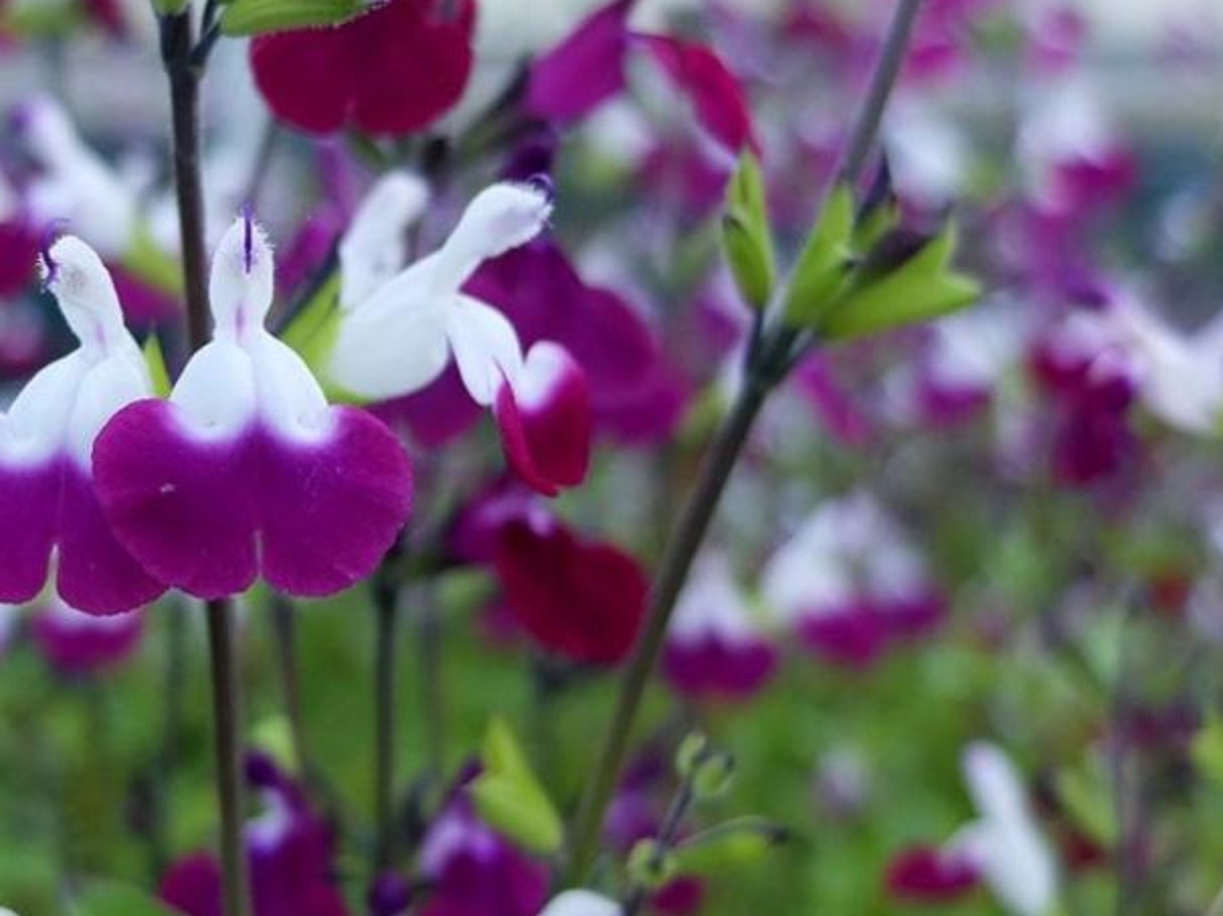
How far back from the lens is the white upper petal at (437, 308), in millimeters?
~256mm
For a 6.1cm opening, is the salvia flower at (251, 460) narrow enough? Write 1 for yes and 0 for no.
1
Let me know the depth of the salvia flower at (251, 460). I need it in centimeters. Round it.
~24cm
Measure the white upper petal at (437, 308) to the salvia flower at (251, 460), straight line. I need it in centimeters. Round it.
~3cm
